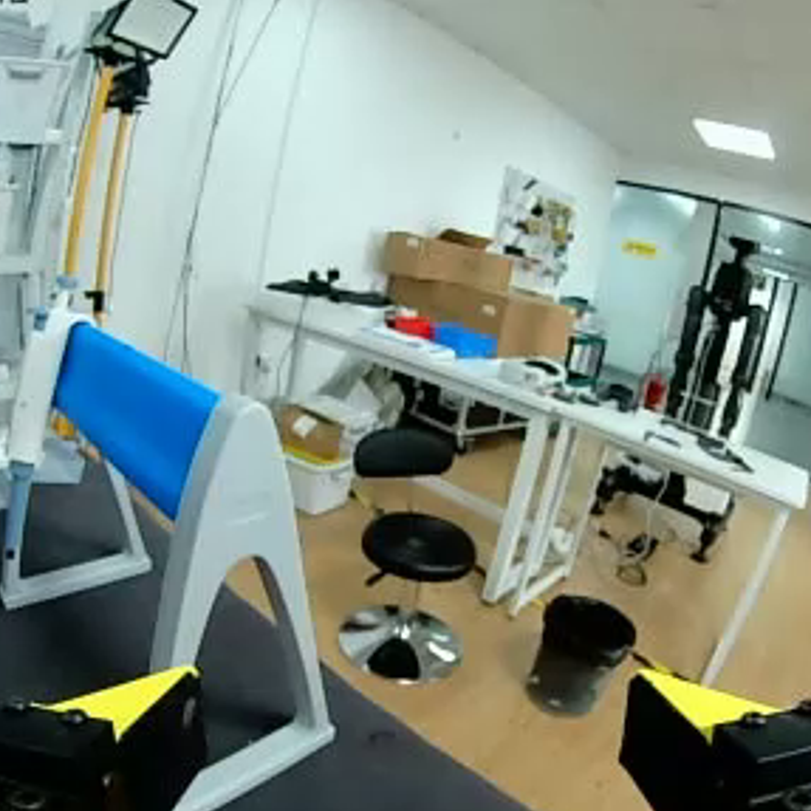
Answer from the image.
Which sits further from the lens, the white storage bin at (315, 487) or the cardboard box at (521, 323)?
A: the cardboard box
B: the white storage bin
A
